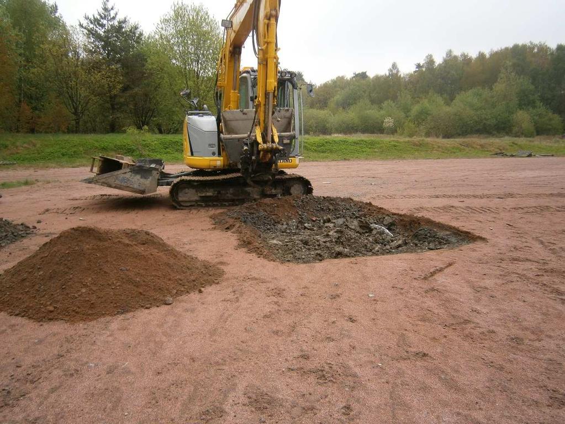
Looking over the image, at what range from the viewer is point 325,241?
655cm

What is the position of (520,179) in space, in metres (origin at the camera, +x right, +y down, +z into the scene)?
(8.39, -1.14, 14.92)

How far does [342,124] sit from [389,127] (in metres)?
5.26

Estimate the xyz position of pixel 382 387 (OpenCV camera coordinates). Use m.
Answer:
(0.71, 1.24, 3.00)

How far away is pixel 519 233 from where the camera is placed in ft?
23.7

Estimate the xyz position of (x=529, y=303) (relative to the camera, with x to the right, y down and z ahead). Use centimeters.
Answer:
(255, 94, 437)

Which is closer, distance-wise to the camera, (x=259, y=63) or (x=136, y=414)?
(x=136, y=414)

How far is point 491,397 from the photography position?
2.89 meters

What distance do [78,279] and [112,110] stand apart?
29.8 meters

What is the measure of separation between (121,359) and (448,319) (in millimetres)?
2936

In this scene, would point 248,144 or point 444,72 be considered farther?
point 444,72

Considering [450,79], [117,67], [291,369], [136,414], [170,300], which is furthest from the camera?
[450,79]

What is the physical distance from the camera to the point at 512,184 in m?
13.8

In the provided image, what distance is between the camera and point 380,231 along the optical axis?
23.1 ft

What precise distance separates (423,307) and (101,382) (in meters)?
3.02

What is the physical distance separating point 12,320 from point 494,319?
4626 millimetres

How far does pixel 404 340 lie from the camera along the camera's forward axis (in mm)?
3641

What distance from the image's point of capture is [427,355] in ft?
11.2

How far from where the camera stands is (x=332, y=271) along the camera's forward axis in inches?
211

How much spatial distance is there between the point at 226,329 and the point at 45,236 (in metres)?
4.90

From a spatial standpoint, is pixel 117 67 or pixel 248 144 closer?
pixel 248 144

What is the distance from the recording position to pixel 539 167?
19.8 meters

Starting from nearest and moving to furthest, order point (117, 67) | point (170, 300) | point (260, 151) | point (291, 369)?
point (291, 369), point (170, 300), point (260, 151), point (117, 67)
